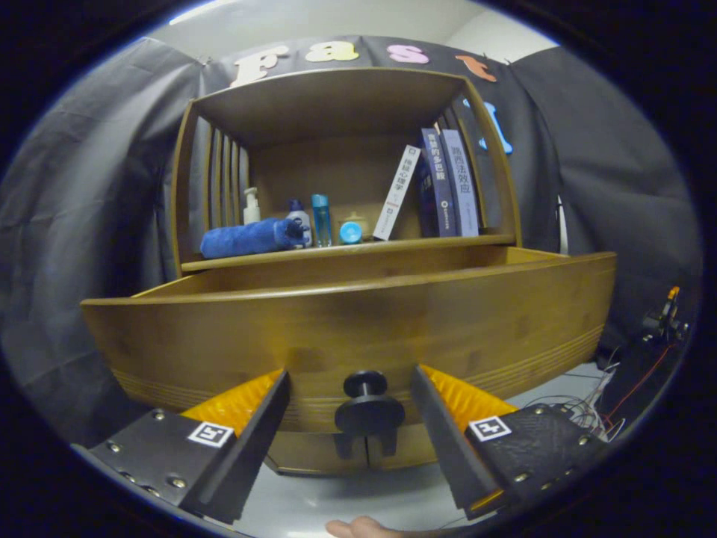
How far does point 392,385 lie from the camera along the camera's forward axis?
144mm

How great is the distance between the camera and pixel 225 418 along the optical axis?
0.076m

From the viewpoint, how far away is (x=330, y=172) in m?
0.650

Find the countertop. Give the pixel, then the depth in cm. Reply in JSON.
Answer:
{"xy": [344, 250], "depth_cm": 32.7}

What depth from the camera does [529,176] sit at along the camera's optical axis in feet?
2.407

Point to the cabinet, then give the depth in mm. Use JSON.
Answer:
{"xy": [344, 104], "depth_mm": 442}

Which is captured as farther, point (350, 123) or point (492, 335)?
point (350, 123)

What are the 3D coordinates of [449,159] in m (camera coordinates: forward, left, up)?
(0.410, -0.179, 0.246)

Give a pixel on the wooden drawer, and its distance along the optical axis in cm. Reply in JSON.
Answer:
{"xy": [344, 329], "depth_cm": 13.6}

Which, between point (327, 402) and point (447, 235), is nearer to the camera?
point (327, 402)

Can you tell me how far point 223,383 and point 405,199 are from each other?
64.3cm

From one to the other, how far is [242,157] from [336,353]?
706mm

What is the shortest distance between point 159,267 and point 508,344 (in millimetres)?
867

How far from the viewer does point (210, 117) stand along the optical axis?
1.193 ft

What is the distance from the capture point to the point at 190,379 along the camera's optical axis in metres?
0.135

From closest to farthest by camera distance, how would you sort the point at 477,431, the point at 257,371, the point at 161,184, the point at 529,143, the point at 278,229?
the point at 477,431
the point at 257,371
the point at 278,229
the point at 161,184
the point at 529,143

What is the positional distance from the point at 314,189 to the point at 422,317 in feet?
2.016

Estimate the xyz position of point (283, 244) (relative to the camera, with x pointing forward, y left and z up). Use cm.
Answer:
(38.8, 12.3, 4.7)

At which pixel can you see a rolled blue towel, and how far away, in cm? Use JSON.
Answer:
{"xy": [247, 237], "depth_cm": 37.1}

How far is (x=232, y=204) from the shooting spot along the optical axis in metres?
0.520

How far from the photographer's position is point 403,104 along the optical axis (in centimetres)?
44.6
